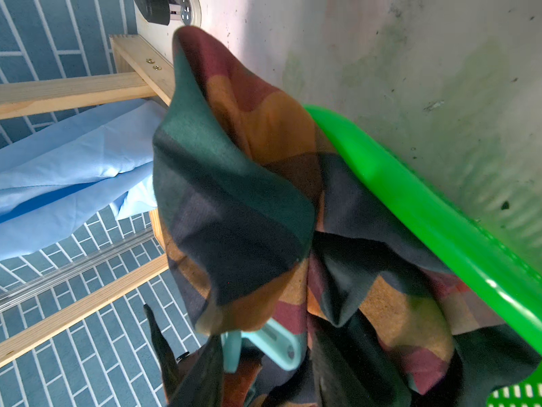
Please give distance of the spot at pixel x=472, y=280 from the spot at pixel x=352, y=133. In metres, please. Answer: The distance is about 0.07 m.
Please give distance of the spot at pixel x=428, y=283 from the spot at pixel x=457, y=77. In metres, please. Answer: The distance is about 0.12 m.
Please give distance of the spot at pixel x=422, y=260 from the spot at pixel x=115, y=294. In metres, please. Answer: The distance is about 0.75 m.
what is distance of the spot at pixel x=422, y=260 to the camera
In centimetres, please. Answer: About 11 cm from the camera.
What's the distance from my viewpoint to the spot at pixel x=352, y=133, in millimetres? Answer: 104 mm.
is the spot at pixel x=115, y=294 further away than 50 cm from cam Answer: yep
